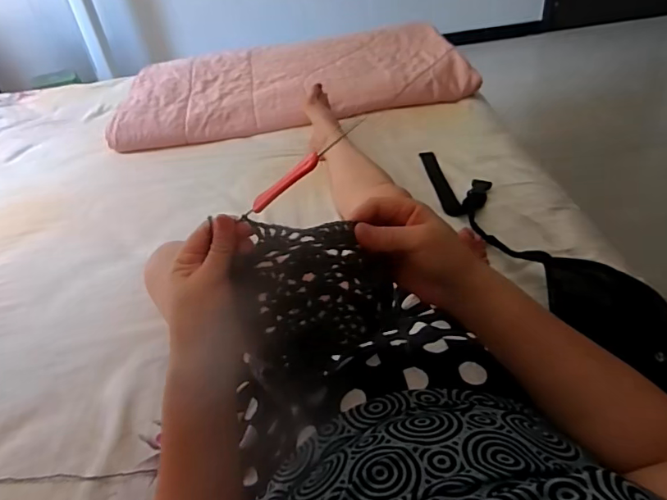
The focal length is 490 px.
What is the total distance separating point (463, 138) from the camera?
42.29 inches

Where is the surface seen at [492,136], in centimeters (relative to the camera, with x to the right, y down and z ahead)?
(35.2, -25.2, 107.1)

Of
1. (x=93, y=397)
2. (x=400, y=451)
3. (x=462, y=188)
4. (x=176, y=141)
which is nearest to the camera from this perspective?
(x=400, y=451)

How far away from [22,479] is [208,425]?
0.38 metres

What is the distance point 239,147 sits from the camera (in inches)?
47.55

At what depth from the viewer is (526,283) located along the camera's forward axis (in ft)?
2.37

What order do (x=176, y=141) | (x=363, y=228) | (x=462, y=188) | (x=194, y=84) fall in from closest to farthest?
(x=363, y=228) → (x=462, y=188) → (x=176, y=141) → (x=194, y=84)

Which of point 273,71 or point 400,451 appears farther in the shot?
point 273,71

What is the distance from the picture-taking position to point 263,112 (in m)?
1.23

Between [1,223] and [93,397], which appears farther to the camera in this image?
[1,223]

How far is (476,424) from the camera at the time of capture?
1.105 ft

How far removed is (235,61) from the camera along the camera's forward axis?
1.46m

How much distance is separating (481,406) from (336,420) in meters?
0.11

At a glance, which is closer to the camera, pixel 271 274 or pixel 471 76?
pixel 271 274

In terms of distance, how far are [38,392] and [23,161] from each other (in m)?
0.79

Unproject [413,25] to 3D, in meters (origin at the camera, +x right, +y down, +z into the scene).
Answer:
(0.248, -0.690, 1.491)

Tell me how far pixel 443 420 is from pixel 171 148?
106.5 centimetres

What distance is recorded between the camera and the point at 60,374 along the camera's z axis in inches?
27.42

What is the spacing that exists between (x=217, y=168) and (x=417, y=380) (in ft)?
2.87

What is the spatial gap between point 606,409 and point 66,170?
1222 mm

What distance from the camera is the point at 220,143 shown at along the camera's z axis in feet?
4.03

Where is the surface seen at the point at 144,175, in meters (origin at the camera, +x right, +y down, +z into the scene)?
(-0.433, -0.171, 1.123)

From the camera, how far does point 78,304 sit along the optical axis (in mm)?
828
